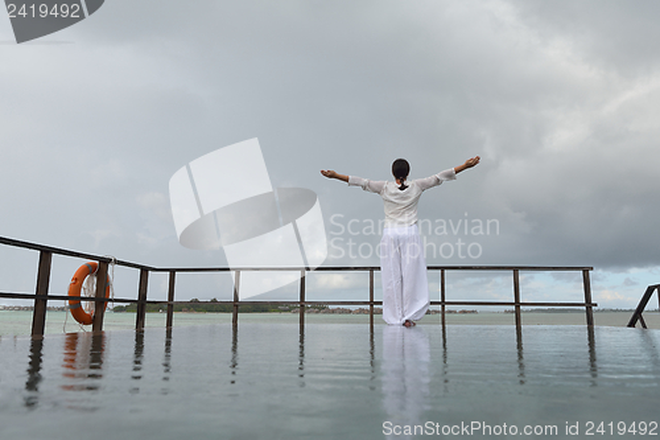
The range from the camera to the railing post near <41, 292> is 490 centimeters.
